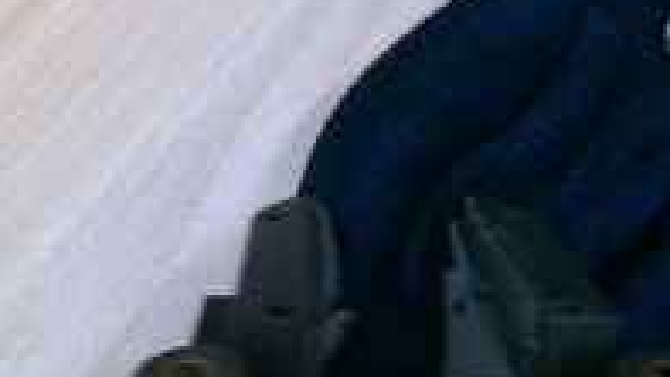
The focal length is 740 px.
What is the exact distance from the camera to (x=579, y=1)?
4.05 inches

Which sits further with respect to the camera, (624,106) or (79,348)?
(79,348)

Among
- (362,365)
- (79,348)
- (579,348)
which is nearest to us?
(579,348)

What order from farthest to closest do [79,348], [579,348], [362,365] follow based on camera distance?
[79,348]
[362,365]
[579,348]

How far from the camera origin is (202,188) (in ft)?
0.419

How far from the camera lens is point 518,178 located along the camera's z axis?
99mm

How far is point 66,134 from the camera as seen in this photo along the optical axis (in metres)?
0.132

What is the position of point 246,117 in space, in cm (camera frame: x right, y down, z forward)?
(-1.6, -1.2, 13.1)

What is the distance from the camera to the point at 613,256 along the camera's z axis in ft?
0.301

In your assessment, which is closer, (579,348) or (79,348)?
(579,348)

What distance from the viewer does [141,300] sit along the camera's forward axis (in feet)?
0.401

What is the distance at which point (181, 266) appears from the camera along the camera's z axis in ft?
0.406

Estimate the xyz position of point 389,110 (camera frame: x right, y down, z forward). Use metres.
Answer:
(0.007, -0.011, 0.102)

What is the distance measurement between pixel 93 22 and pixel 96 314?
0.055 m

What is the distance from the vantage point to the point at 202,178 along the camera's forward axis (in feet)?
0.420

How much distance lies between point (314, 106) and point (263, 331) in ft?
0.209

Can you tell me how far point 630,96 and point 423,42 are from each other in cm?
2.8

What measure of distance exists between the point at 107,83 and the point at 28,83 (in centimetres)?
1.5

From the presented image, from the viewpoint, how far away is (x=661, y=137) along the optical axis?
9.3cm

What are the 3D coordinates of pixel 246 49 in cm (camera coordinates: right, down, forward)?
(-1.6, -2.5, 13.5)

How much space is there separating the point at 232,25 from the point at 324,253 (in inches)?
2.38

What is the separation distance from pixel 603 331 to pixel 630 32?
4.6 cm
